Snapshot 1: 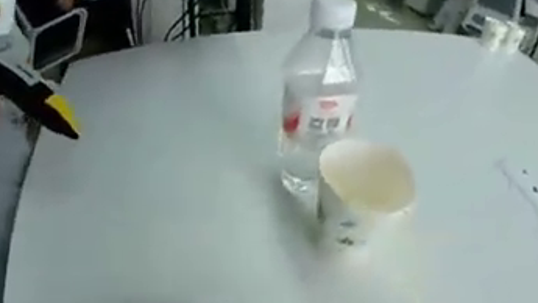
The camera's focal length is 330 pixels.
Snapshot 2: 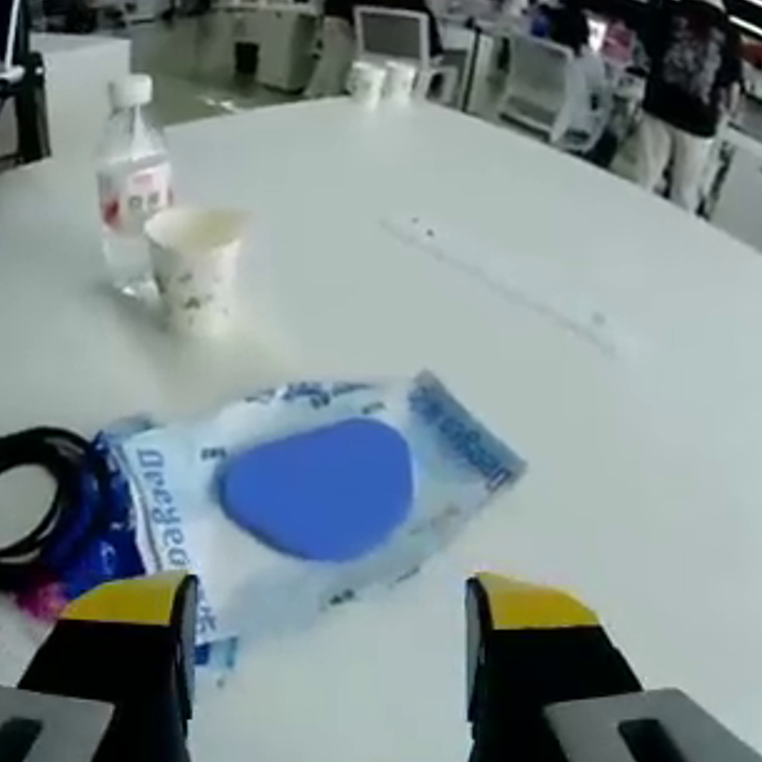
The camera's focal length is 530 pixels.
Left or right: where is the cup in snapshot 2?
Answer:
Left
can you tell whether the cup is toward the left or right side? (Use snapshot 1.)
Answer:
Right
